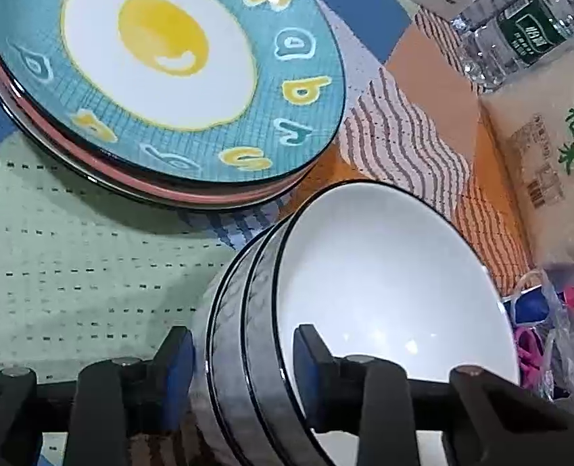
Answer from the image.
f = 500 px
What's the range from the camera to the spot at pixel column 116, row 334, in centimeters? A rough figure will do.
20 cm.
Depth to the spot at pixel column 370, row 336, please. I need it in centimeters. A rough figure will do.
21 cm.
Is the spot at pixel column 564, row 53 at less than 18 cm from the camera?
No.
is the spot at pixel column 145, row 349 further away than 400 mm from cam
No.
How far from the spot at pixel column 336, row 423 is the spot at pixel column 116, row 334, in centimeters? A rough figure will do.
12 cm.
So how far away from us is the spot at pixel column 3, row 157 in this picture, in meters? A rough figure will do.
0.19 m.
